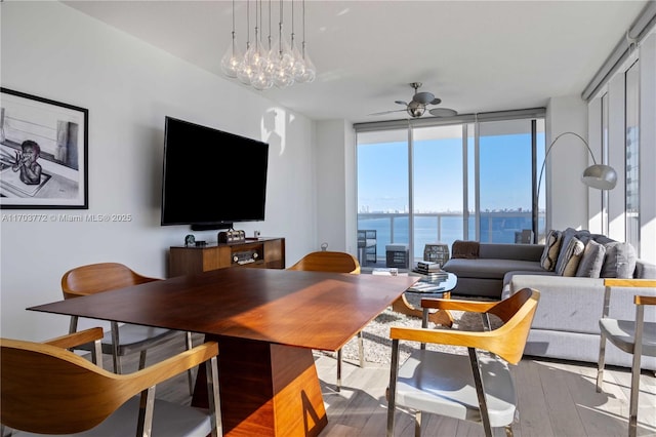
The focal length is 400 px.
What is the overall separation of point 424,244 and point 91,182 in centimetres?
523

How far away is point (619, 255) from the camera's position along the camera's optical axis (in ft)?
9.25

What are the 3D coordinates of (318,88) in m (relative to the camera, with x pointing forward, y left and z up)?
(5.15, 0.12, 1.66)

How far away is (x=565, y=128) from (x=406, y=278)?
4914mm

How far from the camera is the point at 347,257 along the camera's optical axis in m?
2.85

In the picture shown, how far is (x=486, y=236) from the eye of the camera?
21.5 feet

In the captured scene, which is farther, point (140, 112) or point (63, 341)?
point (140, 112)

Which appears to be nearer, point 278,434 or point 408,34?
point 278,434

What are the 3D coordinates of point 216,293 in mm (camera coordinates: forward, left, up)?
(1727, 478, -324)

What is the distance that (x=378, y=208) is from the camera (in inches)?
288

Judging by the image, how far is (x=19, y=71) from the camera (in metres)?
2.70

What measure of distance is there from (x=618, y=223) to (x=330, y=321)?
16.2ft

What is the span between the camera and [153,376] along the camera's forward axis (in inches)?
41.5

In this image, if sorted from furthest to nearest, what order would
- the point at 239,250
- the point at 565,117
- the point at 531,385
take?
the point at 565,117 > the point at 239,250 > the point at 531,385

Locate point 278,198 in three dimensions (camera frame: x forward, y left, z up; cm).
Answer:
(582, 72, 29)

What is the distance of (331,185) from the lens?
6.97 m

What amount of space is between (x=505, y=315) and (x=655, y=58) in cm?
324

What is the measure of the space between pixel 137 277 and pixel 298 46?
248cm

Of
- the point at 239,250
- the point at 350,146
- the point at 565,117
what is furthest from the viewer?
the point at 350,146

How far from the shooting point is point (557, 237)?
14.5 ft

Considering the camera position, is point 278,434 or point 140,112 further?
point 140,112

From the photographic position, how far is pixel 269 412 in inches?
63.2

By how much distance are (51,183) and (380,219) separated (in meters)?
5.33
